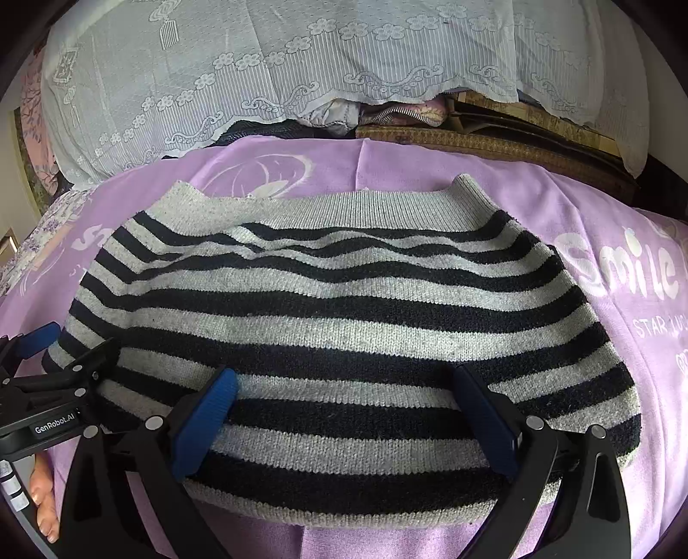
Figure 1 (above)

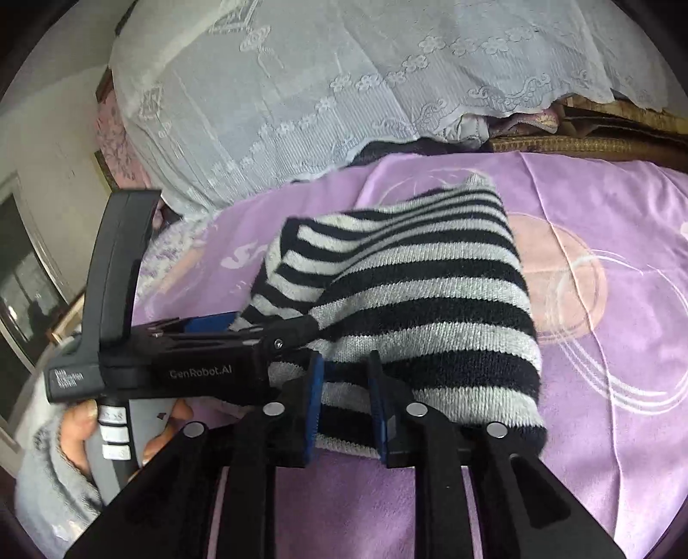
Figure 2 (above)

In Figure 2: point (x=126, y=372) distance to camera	7.7 centimetres
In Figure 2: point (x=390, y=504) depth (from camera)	9.3 centimetres
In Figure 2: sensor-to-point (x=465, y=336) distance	10.3 centimetres
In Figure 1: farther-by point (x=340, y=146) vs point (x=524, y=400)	20.3 centimetres
